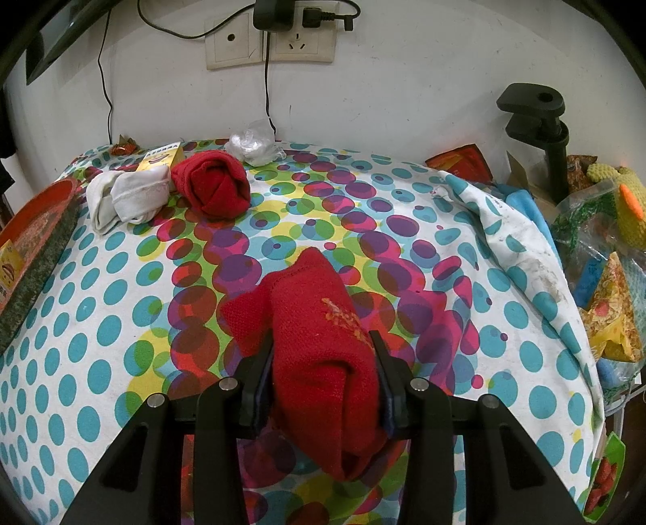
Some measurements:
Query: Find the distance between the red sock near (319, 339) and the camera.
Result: 3.1 inches
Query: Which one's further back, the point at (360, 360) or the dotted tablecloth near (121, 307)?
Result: the dotted tablecloth near (121, 307)
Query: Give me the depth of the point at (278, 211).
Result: 8.0 inches
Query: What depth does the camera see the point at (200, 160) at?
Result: 6.1 inches
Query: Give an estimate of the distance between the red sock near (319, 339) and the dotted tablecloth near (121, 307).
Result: 6.0 inches
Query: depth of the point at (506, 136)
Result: 8.5 inches
